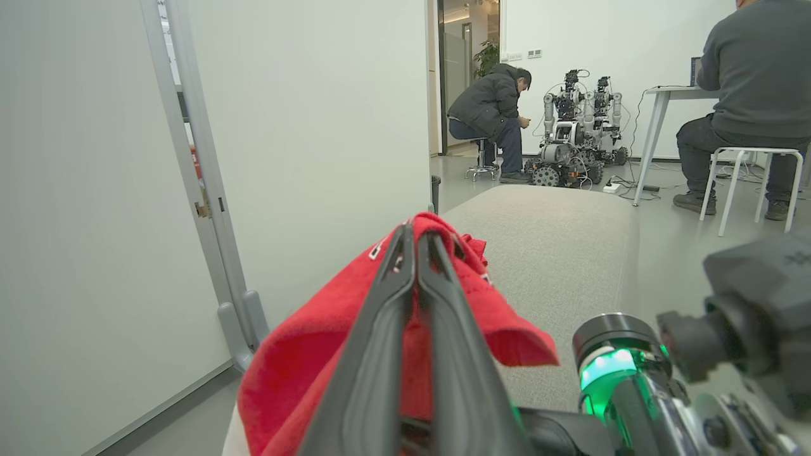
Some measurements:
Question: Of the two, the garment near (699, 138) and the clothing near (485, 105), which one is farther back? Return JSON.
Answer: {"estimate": "clothing"}

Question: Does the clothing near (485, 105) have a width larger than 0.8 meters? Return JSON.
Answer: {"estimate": false}

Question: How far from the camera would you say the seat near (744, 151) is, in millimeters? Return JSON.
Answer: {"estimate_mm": 1421}

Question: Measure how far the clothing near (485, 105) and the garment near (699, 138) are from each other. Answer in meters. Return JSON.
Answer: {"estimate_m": 1.474}

